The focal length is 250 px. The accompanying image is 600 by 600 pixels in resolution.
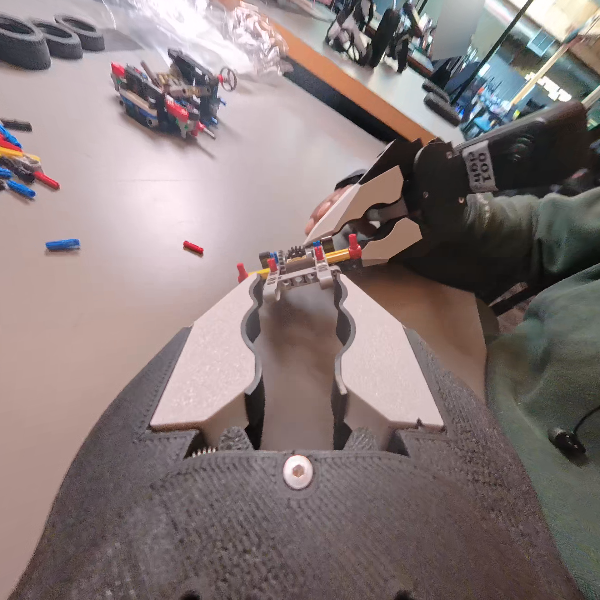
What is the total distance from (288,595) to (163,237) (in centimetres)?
20.9

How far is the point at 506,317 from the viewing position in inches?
68.67

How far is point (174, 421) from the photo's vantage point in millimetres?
63

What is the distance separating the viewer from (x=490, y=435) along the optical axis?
60mm

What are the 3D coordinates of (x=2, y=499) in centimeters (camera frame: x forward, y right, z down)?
(9.8, -11.6, 7.7)

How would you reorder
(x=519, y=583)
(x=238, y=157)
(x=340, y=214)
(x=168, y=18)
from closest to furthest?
(x=519, y=583)
(x=340, y=214)
(x=238, y=157)
(x=168, y=18)

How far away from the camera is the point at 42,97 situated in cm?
22.2

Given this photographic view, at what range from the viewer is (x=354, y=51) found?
2.078ft

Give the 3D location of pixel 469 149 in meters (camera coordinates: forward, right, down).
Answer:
(0.208, 0.141, -0.124)

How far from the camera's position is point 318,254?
159 millimetres

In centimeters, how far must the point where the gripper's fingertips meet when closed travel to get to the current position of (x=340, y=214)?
7.6

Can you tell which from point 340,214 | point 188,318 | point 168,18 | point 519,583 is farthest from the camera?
point 168,18

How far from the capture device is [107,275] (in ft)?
0.529

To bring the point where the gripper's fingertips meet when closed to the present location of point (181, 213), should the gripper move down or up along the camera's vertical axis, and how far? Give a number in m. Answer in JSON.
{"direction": "up", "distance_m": 0.060}

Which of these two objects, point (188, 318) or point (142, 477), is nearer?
point (142, 477)

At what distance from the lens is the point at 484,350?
0.946 feet

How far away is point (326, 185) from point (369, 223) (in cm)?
12.6

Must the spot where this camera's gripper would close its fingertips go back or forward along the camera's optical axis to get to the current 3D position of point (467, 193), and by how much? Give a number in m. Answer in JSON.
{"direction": "forward", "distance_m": 0.079}

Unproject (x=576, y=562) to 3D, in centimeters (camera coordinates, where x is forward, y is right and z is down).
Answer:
(15.1, 16.6, 15.8)

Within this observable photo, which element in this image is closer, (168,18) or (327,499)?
(327,499)

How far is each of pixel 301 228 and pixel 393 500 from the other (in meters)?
0.256

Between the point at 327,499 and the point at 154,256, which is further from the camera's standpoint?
the point at 154,256

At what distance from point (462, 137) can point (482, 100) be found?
5.661 m

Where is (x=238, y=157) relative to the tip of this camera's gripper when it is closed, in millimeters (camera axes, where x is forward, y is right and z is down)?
(146, -73, -154)

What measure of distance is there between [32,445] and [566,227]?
0.479 m

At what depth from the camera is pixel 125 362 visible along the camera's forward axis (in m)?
0.140

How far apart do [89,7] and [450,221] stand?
548 mm
